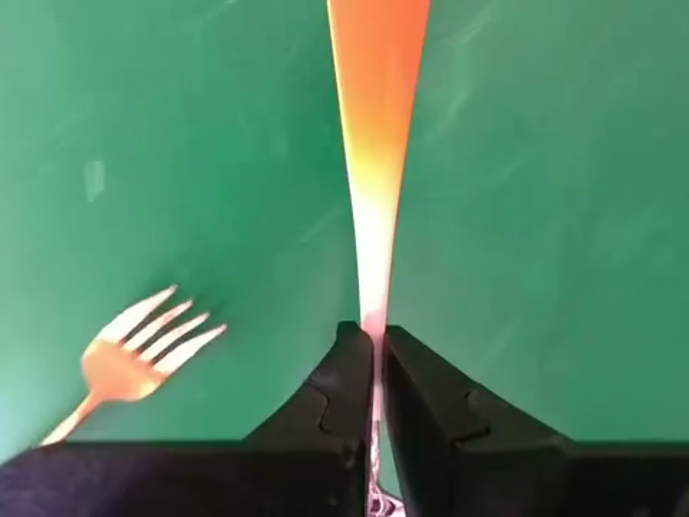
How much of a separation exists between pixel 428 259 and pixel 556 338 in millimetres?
55

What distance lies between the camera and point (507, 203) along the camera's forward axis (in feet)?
0.46

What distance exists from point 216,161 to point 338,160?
3.5cm

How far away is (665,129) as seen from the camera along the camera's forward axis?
13.1 cm

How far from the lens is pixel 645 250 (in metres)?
0.15

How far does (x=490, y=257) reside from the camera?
146mm

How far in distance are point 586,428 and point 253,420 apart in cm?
12.6

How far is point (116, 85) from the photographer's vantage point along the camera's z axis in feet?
0.41

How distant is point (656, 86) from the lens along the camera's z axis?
126mm

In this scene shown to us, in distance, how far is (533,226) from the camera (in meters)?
0.14

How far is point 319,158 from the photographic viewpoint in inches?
5.23

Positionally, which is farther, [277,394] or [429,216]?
[277,394]

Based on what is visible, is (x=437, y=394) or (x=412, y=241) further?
(x=412, y=241)

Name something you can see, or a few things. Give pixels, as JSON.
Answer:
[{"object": "orange-handled fork", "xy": [373, 131]}]

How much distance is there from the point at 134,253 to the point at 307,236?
2.17 inches

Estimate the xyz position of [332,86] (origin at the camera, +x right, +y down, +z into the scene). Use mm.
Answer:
(-3, -46, 125)

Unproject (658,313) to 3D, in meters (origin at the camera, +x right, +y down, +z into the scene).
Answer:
(0.105, 0.018, 0.156)

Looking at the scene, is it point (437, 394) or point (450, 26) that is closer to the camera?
point (437, 394)
